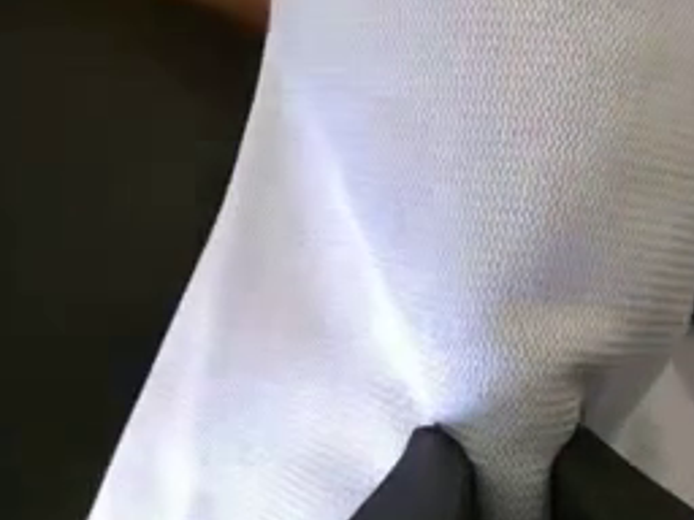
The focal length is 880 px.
- Which of the pale blue towel at (492, 223) and the spot at pixel (63, 299) is at the front, depth-wise? Format: JSON
- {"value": "pale blue towel at (492, 223)"}
- How far is the spot at pixel (380, 6) from where the picture was taken, in cm? Format: JSON
- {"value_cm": 9}
- Checking: how far is the spot at pixel (567, 144) from my camera right now, in cm? Format: JSON
- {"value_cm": 9}
